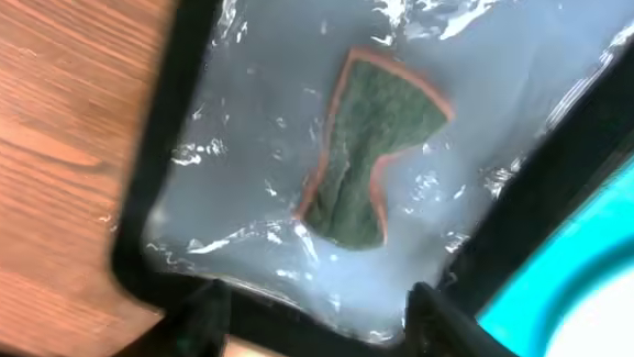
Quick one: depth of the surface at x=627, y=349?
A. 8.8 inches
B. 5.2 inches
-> A. 8.8 inches
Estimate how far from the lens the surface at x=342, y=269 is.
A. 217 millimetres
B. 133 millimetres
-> A. 217 millimetres
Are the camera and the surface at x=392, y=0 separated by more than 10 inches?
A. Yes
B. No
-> B. No
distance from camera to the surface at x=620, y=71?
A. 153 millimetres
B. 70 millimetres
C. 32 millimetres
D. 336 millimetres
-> A. 153 millimetres
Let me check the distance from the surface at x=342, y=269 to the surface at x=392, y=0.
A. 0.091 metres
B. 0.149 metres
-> B. 0.149 metres
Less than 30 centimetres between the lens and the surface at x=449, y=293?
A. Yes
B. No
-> A. Yes
